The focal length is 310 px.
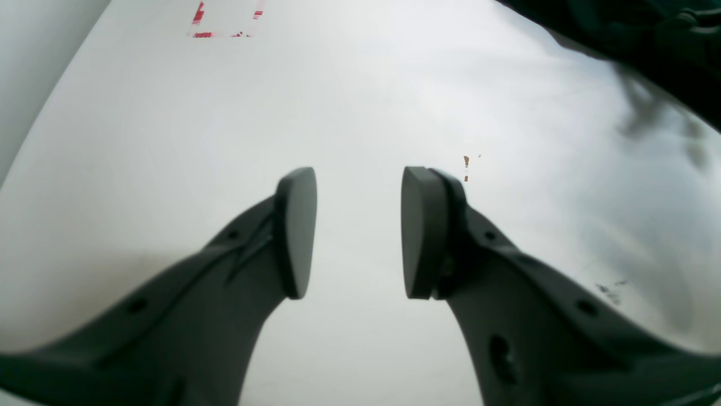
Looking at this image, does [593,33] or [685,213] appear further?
[593,33]

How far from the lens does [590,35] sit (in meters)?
0.284

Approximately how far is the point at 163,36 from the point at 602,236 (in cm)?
49.4

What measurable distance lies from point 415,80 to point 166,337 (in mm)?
275

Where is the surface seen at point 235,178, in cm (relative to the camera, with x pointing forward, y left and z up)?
(26.0, 11.2, 2.4)

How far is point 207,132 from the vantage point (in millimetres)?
285

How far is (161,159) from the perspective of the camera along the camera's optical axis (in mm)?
280

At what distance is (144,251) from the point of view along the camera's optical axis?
0.242 metres

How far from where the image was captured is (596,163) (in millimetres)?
227

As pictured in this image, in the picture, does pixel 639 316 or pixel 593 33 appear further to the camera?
pixel 593 33

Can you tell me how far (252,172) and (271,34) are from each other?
179 mm

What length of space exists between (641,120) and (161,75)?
1.502ft

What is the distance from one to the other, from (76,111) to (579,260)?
48.8 cm

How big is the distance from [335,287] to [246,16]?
339mm

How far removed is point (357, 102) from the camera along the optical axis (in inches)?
10.95

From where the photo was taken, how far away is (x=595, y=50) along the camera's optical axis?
270 millimetres

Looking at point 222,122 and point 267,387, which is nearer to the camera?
point 267,387

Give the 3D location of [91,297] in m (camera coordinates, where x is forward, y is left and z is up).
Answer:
(0.232, 0.212, -0.070)

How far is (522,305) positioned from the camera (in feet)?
0.217

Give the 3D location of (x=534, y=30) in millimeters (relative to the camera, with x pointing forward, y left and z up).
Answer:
(285, -158, 165)

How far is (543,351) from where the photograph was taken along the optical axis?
0.060m
